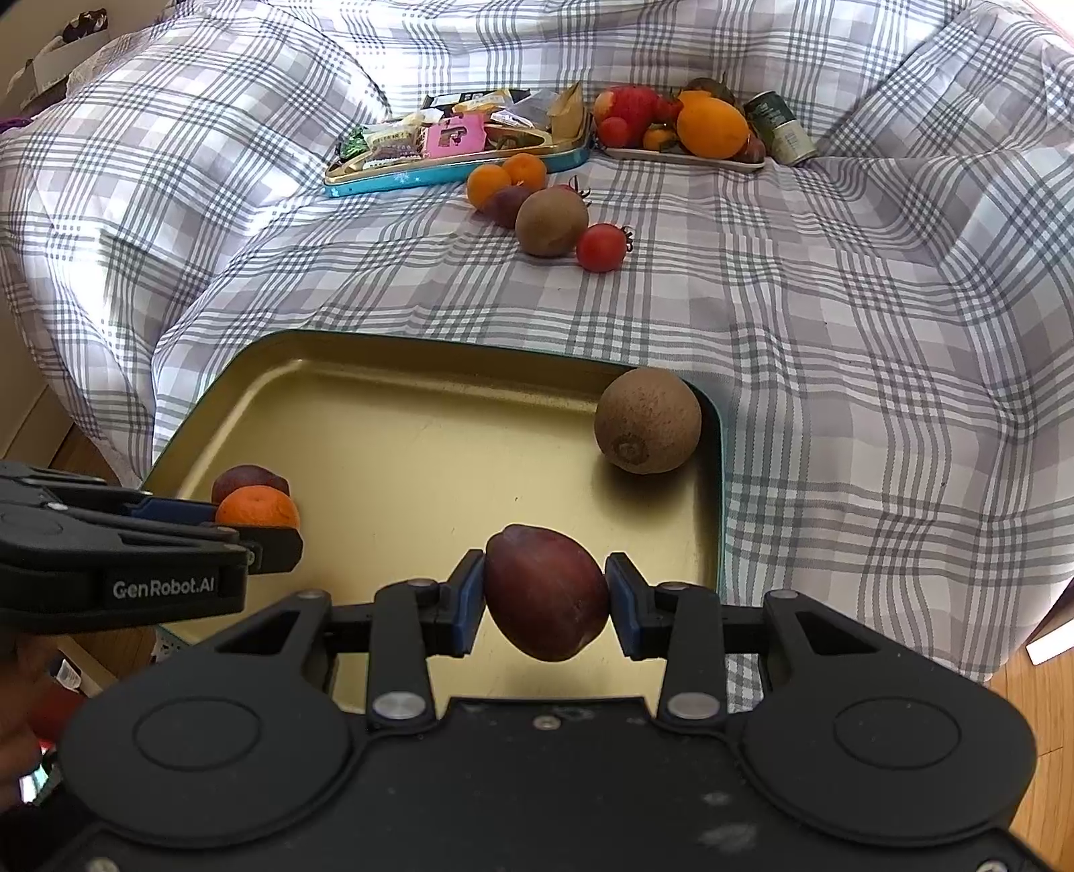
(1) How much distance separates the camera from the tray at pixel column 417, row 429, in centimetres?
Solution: 28.5 centimetres
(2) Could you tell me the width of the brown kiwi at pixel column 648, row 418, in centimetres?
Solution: 5.4 centimetres
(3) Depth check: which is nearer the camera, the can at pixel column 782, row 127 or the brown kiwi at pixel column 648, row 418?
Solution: The brown kiwi
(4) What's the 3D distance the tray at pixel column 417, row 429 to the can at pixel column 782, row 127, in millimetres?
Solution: 526 millimetres
